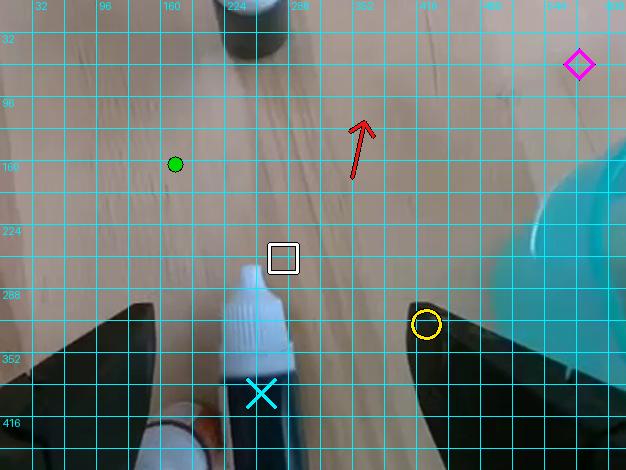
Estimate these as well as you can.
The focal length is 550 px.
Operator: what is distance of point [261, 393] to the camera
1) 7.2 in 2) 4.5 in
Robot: 2
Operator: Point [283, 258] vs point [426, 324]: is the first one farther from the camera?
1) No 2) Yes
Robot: 2
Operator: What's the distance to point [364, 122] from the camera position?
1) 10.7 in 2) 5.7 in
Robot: 2
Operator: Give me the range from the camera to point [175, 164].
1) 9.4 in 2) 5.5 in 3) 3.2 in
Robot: 2
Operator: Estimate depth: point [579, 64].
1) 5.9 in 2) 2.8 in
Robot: 1
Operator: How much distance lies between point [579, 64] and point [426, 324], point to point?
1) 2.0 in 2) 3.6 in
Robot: 2
